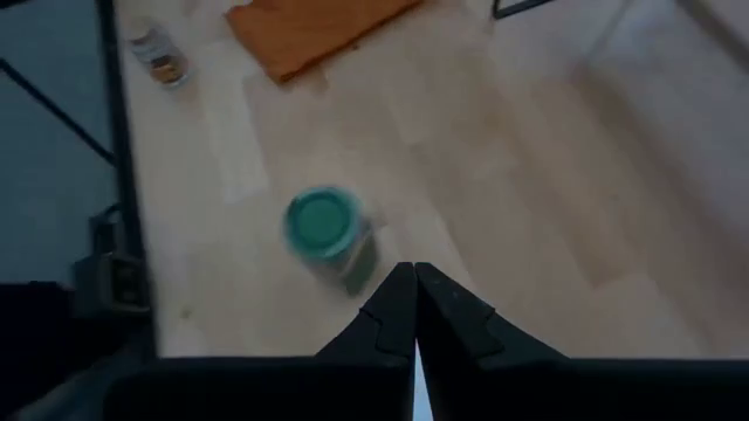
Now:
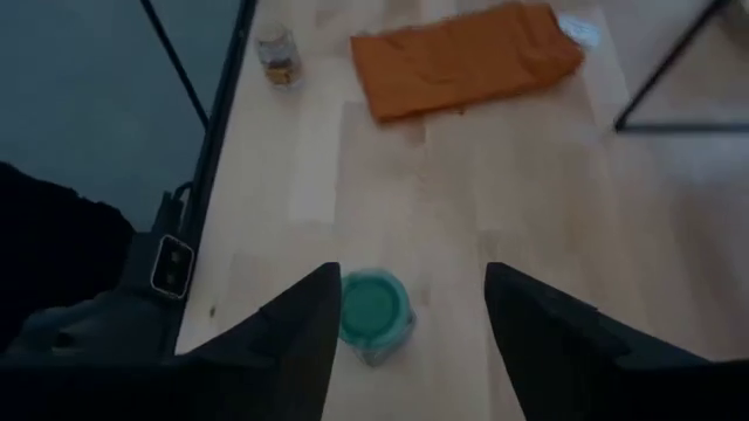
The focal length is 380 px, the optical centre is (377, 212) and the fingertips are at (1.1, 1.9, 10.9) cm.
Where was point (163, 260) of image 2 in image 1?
[114, 280]
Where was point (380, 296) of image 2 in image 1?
[328, 207]
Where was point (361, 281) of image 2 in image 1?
[306, 200]
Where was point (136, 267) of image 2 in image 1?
[86, 294]
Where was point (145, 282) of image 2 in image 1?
[103, 306]
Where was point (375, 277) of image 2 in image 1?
[318, 193]
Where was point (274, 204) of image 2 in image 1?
[206, 192]
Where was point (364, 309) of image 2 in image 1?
[317, 222]
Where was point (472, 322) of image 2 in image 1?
[429, 224]
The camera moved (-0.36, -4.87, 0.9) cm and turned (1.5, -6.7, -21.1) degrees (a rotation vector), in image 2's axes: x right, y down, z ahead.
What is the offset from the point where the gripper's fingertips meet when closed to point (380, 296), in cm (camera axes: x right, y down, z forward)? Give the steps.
In image 1: (328, 207)
Lens distortion: small
Corrected for the turn = (328, 207) rotated by (-1.5, 6.7, 21.1) degrees = (375, 208)
Shift in y = 208 − 296 = -88 px
Pixels from centre = 208 − 212 = -4 px
Depth = (focal length × move down − pixels from centre × move ahead) / shift = (380 × (-4.87) − (-4) × 0.9) / (-88) = (-1850.6 − (-3.6)) / (-88) = -1847 / (-88) = 21.0 cm
Right of the camera = (x − centre x) × depth / focal length = (380 − 377) × 21.0 / 380 = 0.2 cm
Down from the camera = (y − centre y) × depth / focal length = (296 − 212) × 21.0 / 380 = 4.6 cm
Offset = (right, down, depth) − fingertips = (0.2, 4.6, 21.0) − (1.1, 1.9, 10.9) = (-0.9, 2.7, 10.1) cm
Between the fingers? no
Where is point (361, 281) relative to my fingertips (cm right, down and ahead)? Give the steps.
In image 1: (306, 200)
Lens distortion: small
Corrected for the turn = (306, 200) rotated by (-1.5, 6.7, 21.1) degrees = (357, 193)
Shift in y = 193 − 281 = -88 px
Pixels from centre = 193 − 212 = -19 px
Depth = (focal length × move down − pixels from centre × move ahead) / shift = (380 × (-4.87) − (-19) × 0.9) / (-88) = (-1850.6 − (-17.1)) / (-88) = -1833.5 / (-88) = 20.8 cm
Right of the camera = (x − centre x) × depth / focal length = (361 − 377) × 20.8 / 380 = -0.9 cm
Down from the camera = (y − centre y) × depth / focal length = (281 − 212) × 20.8 / 380 = 3.8 cm
Offset = (right, down, depth) − fingertips = (-0.9, 3.8, 20.8) − (1.1, 1.9, 10.9) = (-2.0, 1.9, 9.9) cm
Between the fingers? no
